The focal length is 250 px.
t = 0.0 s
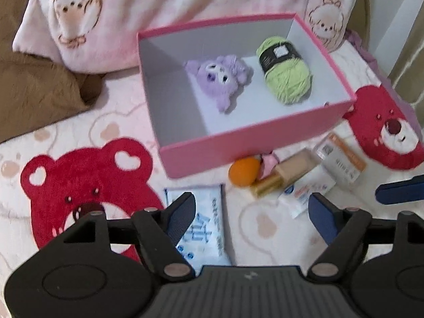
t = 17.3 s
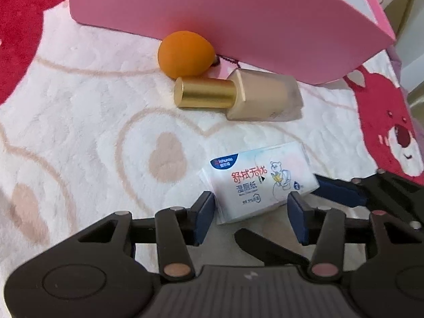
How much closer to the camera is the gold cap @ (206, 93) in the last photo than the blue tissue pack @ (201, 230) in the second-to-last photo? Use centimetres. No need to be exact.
13
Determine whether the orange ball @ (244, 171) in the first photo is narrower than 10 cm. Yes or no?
yes
